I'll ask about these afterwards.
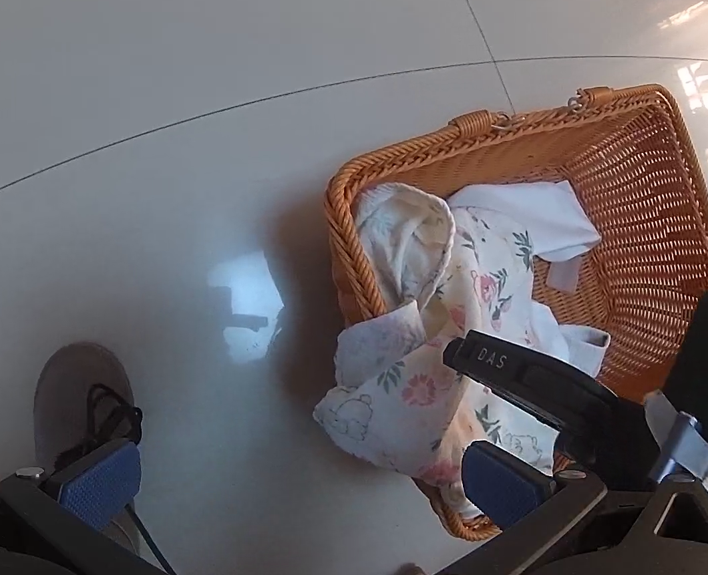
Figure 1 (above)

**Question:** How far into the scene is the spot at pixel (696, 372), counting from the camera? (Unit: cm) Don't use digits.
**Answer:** fourteen centimetres

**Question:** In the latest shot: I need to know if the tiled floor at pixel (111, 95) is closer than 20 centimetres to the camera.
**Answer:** no

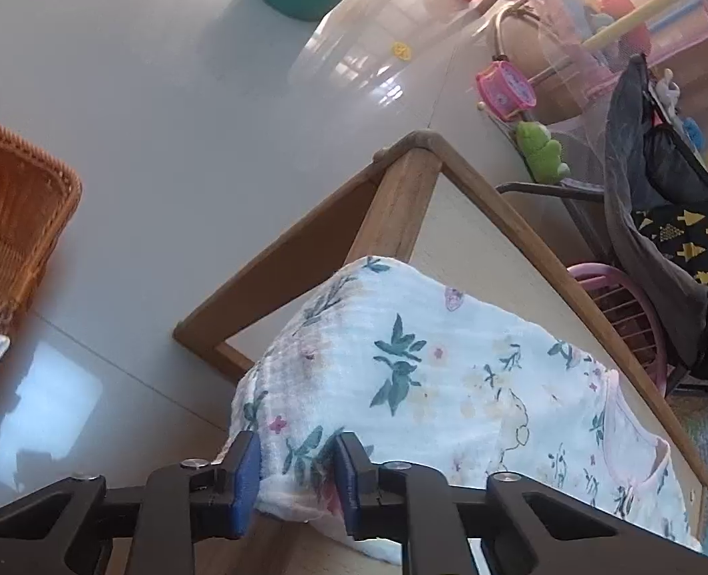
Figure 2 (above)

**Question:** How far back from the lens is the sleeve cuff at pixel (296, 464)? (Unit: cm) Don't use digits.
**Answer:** fifteen centimetres

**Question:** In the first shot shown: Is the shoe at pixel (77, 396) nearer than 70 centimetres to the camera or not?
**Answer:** yes

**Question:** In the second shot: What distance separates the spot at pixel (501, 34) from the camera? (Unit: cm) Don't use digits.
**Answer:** one hundred fifty-seven centimetres

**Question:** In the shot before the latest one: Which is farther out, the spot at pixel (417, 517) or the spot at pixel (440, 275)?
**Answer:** the spot at pixel (417, 517)

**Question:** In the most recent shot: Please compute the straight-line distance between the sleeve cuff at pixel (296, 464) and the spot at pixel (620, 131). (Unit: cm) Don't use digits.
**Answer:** eighty-seven centimetres

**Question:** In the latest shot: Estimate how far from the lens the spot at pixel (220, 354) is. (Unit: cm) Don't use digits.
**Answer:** fifty-nine centimetres

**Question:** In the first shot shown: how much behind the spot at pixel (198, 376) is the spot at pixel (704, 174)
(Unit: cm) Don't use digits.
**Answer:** twenty-four centimetres

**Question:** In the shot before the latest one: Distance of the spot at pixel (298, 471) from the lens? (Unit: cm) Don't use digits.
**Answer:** forty-eight centimetres

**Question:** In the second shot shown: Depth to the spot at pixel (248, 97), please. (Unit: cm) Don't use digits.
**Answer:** eighty-one centimetres

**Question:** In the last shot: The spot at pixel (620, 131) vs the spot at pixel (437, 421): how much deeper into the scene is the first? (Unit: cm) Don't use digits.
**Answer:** fifty-seven centimetres

